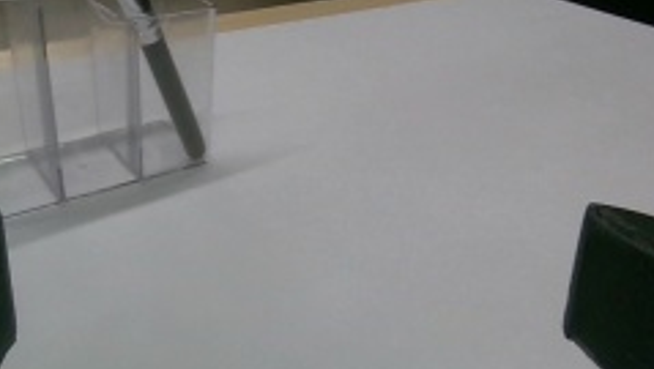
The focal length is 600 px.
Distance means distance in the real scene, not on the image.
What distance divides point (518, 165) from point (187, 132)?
0.628ft

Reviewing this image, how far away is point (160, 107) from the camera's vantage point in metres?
0.28

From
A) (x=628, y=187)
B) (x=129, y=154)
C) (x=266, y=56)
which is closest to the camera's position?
(x=129, y=154)

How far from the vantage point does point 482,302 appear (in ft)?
0.84

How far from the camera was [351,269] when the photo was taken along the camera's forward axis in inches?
10.34

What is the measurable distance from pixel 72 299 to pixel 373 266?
12.8cm

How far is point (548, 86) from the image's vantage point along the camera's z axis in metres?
0.47

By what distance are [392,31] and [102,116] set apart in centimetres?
34.3

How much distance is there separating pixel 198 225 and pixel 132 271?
0.04 m

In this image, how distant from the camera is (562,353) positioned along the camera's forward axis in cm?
23.9

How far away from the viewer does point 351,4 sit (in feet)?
2.24

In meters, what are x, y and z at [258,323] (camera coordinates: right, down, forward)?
(-0.027, 0.054, 0.227)

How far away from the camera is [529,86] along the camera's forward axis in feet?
1.54

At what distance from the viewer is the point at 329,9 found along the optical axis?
653mm

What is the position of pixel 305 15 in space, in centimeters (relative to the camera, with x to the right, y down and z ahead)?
(-2.5, -17.7, 62.7)

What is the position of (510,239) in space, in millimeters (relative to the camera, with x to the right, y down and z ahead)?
(85, 26, 298)

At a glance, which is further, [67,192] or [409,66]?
[409,66]

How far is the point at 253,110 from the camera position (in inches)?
15.00

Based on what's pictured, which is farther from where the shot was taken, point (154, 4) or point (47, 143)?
point (154, 4)

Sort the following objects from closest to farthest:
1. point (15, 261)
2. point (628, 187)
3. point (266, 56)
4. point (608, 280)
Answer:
point (608, 280) < point (15, 261) < point (628, 187) < point (266, 56)

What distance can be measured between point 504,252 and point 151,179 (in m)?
0.17

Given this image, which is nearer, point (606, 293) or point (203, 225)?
point (606, 293)

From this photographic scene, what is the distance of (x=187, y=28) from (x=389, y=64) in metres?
0.24
